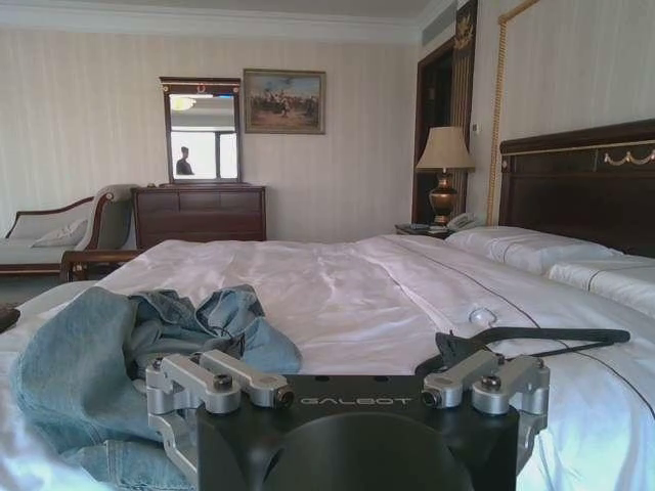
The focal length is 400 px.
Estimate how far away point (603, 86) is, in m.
1.831
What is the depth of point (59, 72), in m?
3.636
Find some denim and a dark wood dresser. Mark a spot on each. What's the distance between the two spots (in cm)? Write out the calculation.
Denim: pixel (74, 373), depth ≈ 58.1 cm
Dark wood dresser: pixel (219, 212), depth ≈ 359.3 cm
Offset across the image ≈ 75.7 cm
Depth offset = 359.3 − 58.1 = 301.2 cm
Distance = √(offset across the image² + depth offset²) = √(75.7² + 301.2²) = 310.6 cm
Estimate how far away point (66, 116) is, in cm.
370.4
